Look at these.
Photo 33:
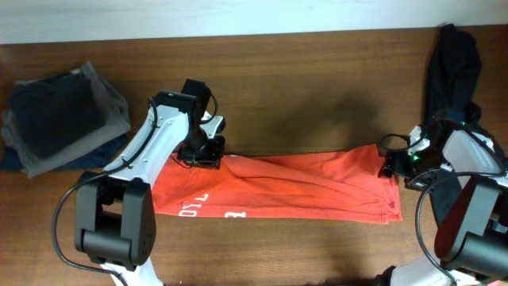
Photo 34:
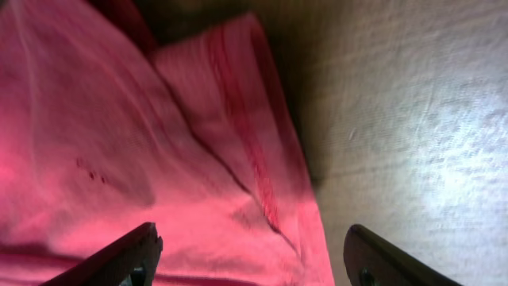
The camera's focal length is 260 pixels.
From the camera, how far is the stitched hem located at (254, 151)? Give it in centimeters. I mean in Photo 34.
Around 10.7 cm.
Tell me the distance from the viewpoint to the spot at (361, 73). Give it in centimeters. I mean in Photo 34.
Around 8.8 cm.
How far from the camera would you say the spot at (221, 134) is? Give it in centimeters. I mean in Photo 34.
Around 10.6 cm.
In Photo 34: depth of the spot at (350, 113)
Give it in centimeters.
Around 9.5 cm.
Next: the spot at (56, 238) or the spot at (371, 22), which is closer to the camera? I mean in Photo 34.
The spot at (371, 22).
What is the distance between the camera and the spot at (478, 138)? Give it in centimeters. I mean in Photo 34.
Around 9.0 cm.
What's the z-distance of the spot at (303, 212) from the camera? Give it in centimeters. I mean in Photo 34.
Around 12.1 cm.
